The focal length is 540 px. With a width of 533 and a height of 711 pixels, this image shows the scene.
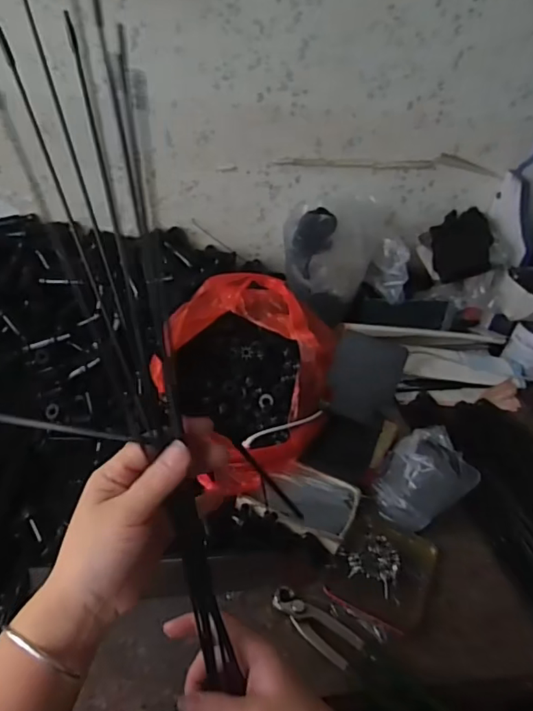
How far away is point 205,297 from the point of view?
27.81 inches

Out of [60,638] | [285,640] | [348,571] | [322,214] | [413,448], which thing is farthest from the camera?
[322,214]

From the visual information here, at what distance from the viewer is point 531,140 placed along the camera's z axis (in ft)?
2.904

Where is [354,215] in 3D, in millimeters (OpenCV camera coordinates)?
(125, -201, 803)

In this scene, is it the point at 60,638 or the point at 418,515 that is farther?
the point at 418,515

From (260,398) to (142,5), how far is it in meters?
0.508

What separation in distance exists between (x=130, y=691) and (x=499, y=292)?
0.734 metres

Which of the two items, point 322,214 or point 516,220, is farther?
point 516,220

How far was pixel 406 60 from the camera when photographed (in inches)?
30.91

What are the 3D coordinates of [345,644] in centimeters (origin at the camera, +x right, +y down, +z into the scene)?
(7.7, 28.1, 51.5)

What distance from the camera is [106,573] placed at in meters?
0.298

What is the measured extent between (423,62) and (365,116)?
99 millimetres

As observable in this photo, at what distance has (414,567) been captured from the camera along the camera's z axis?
59.9 cm

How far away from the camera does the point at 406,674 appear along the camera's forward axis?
1.656 feet

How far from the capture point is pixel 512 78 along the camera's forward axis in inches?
32.66

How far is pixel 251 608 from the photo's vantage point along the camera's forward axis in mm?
541

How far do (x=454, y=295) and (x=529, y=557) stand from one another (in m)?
0.419

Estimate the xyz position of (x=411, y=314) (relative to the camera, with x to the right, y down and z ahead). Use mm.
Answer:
(232, -64, 886)

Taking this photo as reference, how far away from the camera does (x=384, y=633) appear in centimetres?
53.3

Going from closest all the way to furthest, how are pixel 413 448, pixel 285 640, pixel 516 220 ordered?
pixel 285 640, pixel 413 448, pixel 516 220

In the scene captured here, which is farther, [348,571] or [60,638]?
[348,571]

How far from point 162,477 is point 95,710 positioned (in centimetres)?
28.1

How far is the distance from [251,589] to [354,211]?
53.6 centimetres
